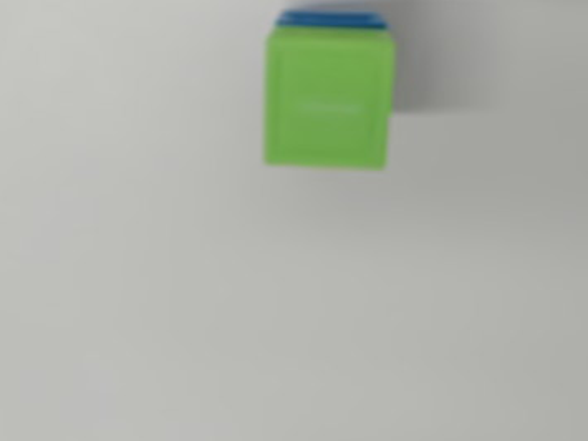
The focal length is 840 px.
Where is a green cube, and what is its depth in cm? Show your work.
Location: (328, 73)
Edges: (267, 95), (391, 99)
Span in pixels = sqrt((391 - 267)^2 + (99 - 95)^2) = 124 px
Physical span: about 5.3 cm
Distance from the camera = focal length * physical span / span in pixels = 840 * 5.3 / 124 = 35.9 cm
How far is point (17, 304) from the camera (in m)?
0.499
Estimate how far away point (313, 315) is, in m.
0.499
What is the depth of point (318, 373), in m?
0.509
